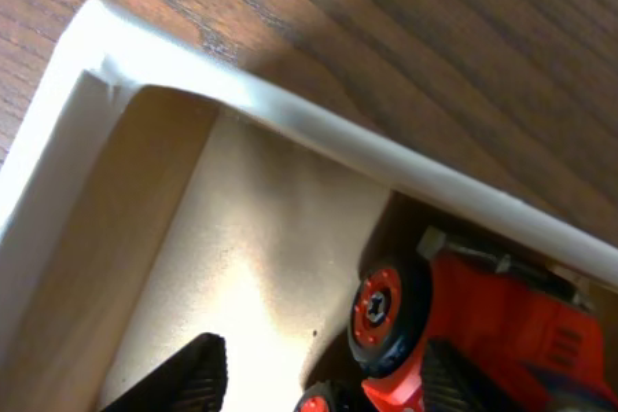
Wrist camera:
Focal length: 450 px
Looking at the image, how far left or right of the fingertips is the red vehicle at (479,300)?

right: 1.4 inches

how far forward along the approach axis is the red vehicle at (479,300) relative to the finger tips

0.4 inches

